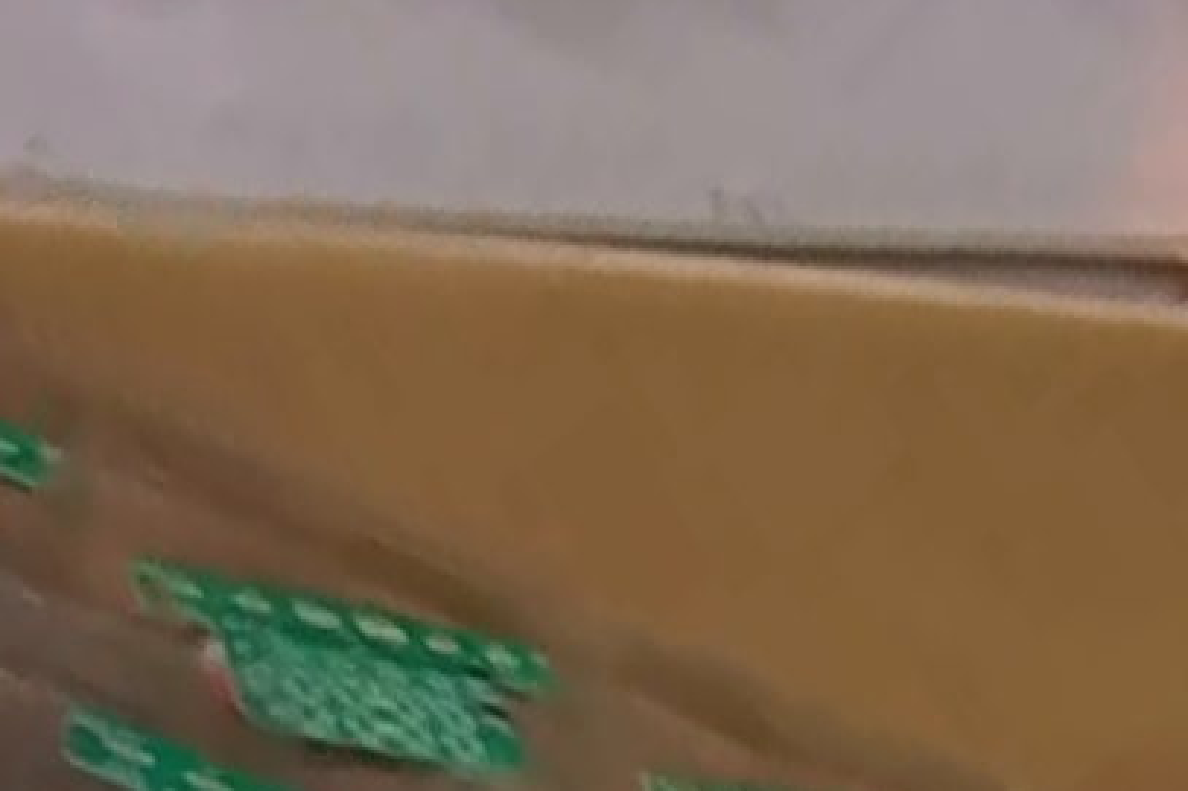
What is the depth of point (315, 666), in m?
0.613
